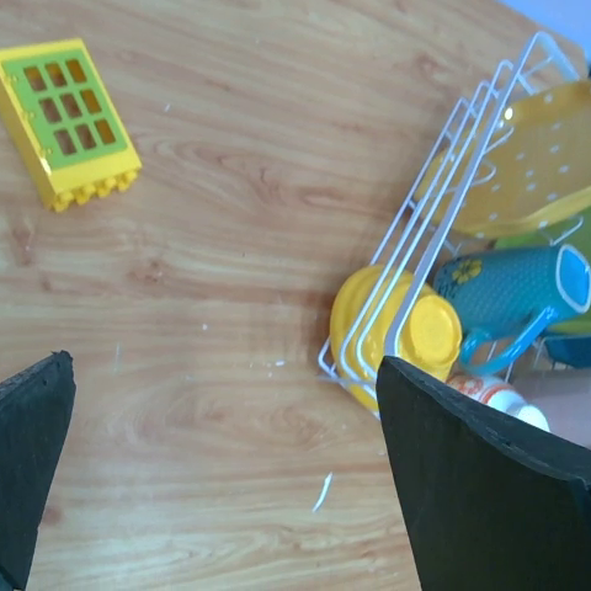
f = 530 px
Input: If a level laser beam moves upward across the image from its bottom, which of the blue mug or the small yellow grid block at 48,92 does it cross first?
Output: the blue mug
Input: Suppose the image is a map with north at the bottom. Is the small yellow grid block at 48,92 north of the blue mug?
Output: no
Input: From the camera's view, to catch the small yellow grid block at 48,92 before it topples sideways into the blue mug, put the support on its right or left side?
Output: right
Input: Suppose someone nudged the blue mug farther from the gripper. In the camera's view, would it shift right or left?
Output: right
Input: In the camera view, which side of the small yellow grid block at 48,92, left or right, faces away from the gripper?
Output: left
